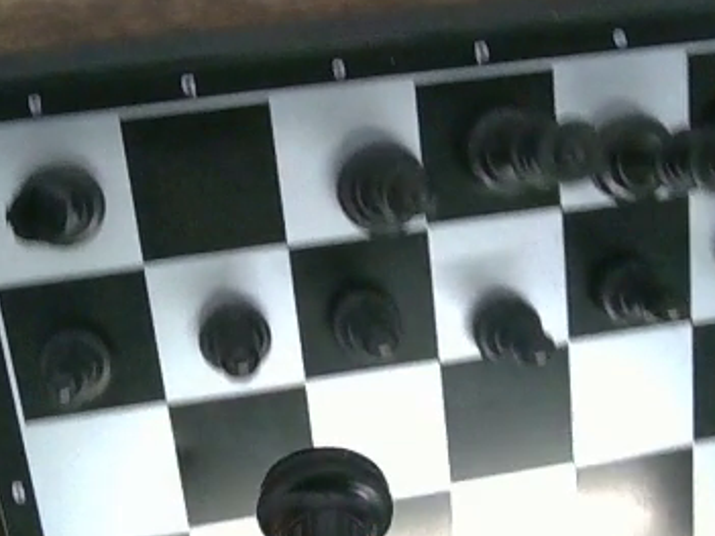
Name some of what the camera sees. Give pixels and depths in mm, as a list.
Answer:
- board [524, 412]: 192 mm

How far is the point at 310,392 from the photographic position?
18.2 centimetres

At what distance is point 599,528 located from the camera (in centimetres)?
20.0

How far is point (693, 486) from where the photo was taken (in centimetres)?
20.3

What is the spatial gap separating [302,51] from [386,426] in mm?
86

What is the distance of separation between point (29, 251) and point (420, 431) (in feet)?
0.318

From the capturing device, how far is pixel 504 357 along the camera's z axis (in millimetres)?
184

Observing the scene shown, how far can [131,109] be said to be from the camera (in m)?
0.167

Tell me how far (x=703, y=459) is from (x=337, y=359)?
0.324 feet

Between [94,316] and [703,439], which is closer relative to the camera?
[94,316]

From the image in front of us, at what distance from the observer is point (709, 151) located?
0.495 ft

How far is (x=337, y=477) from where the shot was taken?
0.098 m

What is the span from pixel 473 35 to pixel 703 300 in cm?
8.5

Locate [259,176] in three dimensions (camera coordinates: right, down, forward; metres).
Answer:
(-0.021, -0.020, 0.173)

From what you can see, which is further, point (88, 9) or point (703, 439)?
point (703, 439)

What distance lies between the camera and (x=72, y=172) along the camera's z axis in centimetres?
16.4

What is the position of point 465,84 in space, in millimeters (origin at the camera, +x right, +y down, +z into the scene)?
(23, -40, 178)
